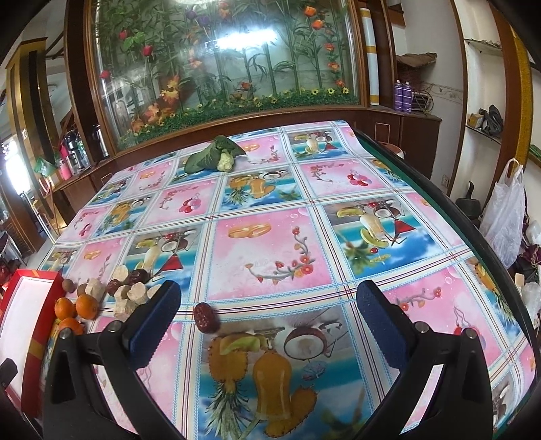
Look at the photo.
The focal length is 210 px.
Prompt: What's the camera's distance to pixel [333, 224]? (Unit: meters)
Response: ~0.248 m

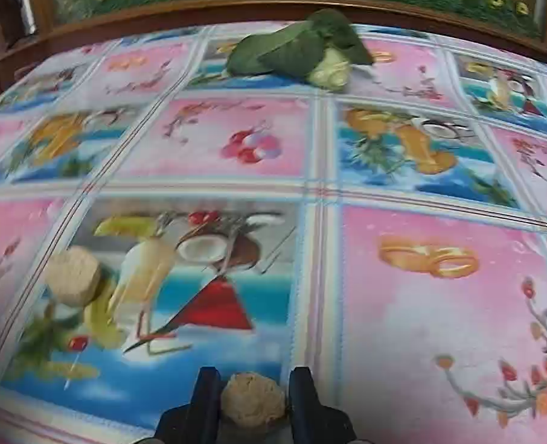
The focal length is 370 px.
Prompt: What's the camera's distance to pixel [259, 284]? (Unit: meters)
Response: ~0.160 m

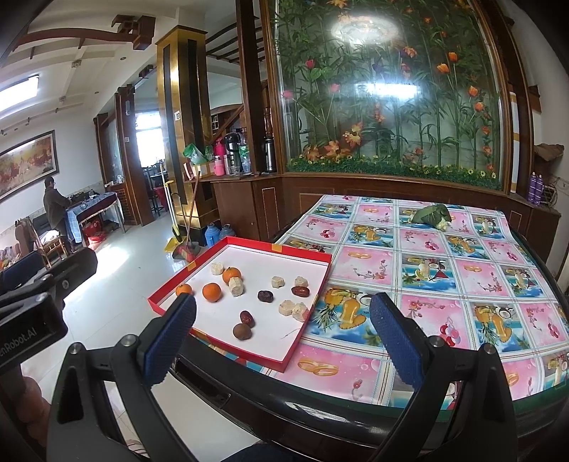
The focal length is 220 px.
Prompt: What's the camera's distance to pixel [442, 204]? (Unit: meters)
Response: ~0.537 m

